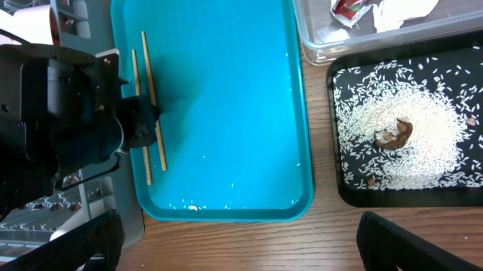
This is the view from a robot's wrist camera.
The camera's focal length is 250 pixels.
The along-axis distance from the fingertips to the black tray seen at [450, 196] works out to 7 in.
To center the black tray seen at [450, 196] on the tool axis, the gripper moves 10 in right and 5 in down.
